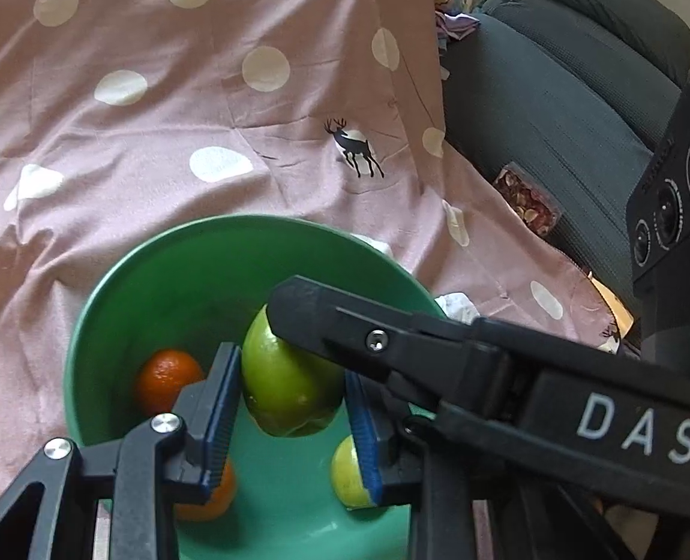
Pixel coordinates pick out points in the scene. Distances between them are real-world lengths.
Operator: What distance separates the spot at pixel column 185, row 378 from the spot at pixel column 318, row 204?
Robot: 0.236 meters
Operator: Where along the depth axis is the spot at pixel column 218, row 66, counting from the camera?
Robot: 0.409 meters
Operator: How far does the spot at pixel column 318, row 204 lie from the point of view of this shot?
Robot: 0.363 meters
